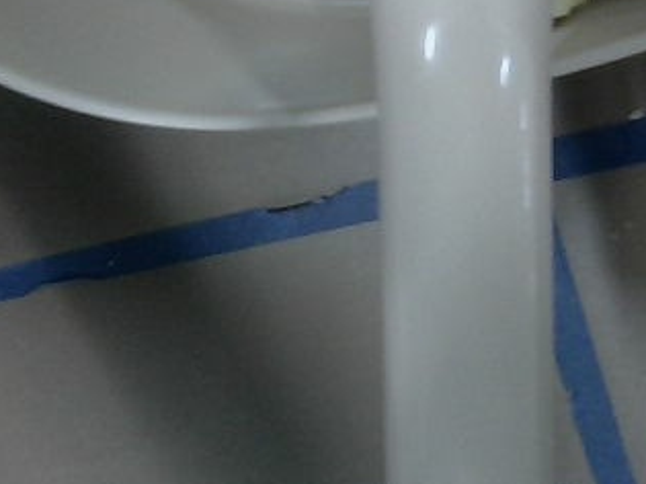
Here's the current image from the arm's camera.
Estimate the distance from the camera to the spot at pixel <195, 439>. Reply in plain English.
The camera's distance to the spot at pixel <195, 439> comes out to 10.7 inches.
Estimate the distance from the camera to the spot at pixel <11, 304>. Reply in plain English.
The camera's distance to the spot at pixel <11, 304> comes out to 10.9 inches.
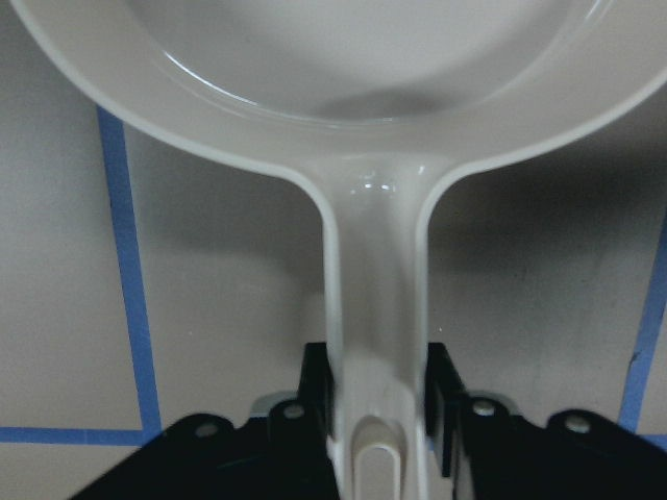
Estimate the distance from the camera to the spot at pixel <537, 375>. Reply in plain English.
The camera's distance to the spot at pixel <537, 375> comes out to 9.1 inches.
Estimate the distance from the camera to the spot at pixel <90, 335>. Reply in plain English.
The camera's distance to the spot at pixel <90, 335> comes out to 8.9 inches.
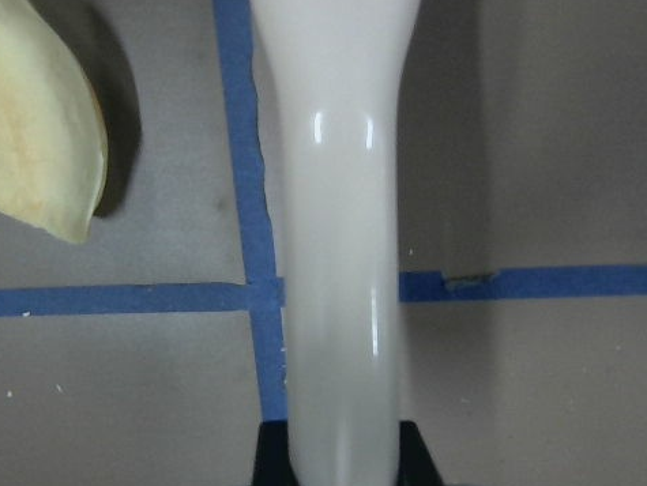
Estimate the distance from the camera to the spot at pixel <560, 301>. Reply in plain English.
The camera's distance to the spot at pixel <560, 301> comes out to 7.5 inches.
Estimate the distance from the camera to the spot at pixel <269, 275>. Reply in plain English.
The camera's distance to the spot at pixel <269, 275> comes out to 7.7 inches.
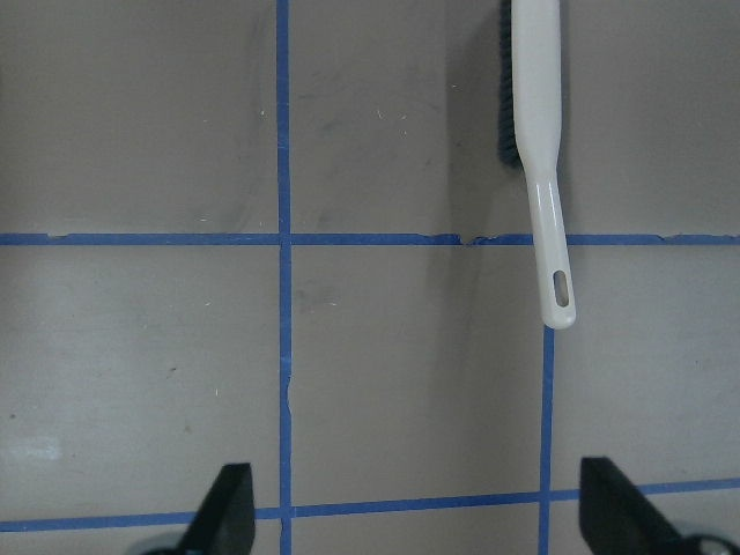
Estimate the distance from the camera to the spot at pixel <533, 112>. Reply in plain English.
The camera's distance to the spot at pixel <533, 112> comes out to 16.5 inches.
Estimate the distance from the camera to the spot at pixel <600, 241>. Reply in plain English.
The camera's distance to the spot at pixel <600, 241> comes out to 19.3 inches.
